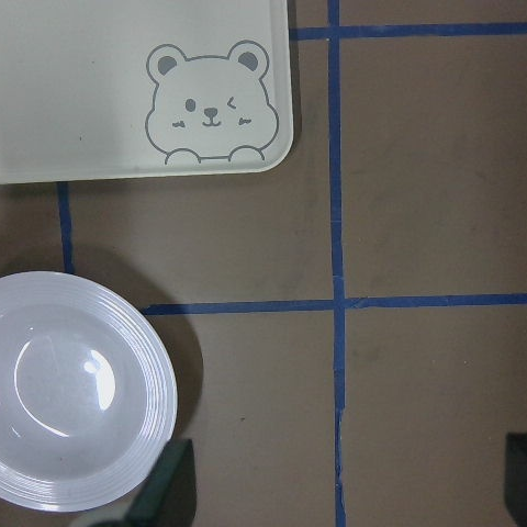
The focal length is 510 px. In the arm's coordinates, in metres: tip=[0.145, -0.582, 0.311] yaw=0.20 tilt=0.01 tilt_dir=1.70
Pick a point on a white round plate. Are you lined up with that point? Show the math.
White round plate: at (66, 390)
Spot straight below the gripper: (322, 299)
Error right in the image ≈ -0.240 m
Error up in the image ≈ -0.081 m
Image right, in the arm's axes = (cos(yaw), sin(yaw)) = (cos(0.20), sin(0.20)) = (0.980, 0.199)
Image up, in the arm's axes = (-sin(yaw), cos(yaw)) = (-0.199, 0.980)
Move = error right × image right + error up × image up = -0.240 × (0.980, 0.199) + (-0.081) × (-0.199, 0.980) = (-0.219, -0.127) m
New position = tip + move = (0.145, -0.582) + (-0.219, -0.127) = (-0.074, -0.709) m
Distance to move = √((-0.219)² + (-0.127)²) = 0.253 m
Lined up (within 0.02 m)? 0.253 ≥ 0.02, so no
